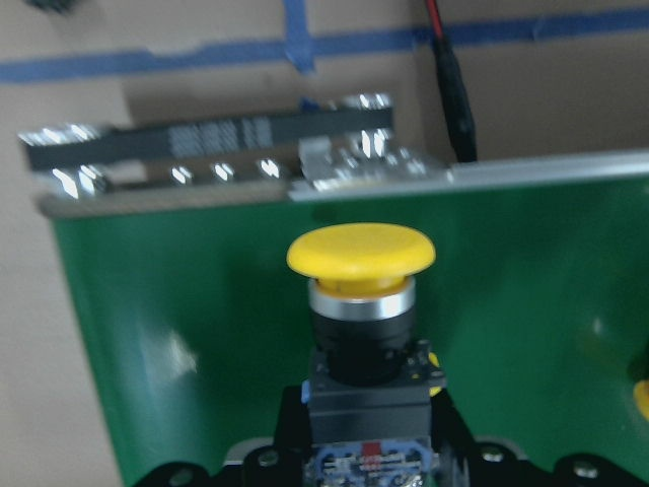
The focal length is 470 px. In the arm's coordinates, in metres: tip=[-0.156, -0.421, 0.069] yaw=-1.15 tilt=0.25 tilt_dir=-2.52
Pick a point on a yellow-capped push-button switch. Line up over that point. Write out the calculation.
Yellow-capped push-button switch: at (355, 259)
Spot straight below the gripper: (363, 413)
Offset right in the picture: about -0.004 m
Offset up in the picture: about 0.061 m
Picture right, in the arm's axes = (cos(yaw), sin(yaw)) = (cos(-1.15), sin(-1.15)) = (0.408, -0.913)
Picture up, in the arm's axes = (-sin(yaw), cos(yaw)) = (0.913, 0.408)
Move = offset right * picture right + offset up * picture up = -0.004 * (0.408, -0.913) + 0.061 * (0.913, 0.408) = (0.054, 0.029) m
New position = tip + move = (-0.156, -0.421) + (0.054, 0.029) = (-0.102, -0.392) m
Length of the move = sqrt(0.054^2 + 0.029^2) = 0.061 m
Already lined up (within 0.02 m)? 0.061 >= 0.02, so no
